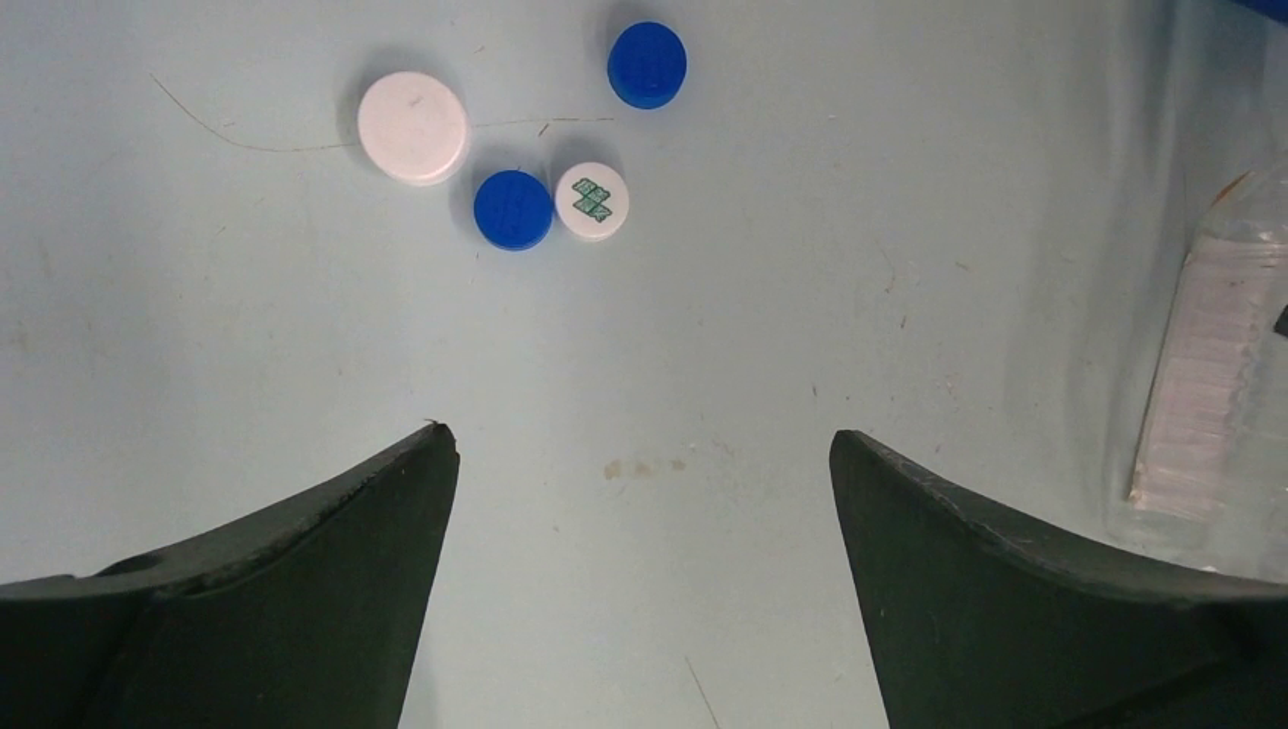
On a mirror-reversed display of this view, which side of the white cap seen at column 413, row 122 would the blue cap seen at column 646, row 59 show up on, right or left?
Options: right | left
left
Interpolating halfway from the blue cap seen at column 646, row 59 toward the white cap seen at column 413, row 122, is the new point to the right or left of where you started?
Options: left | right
left
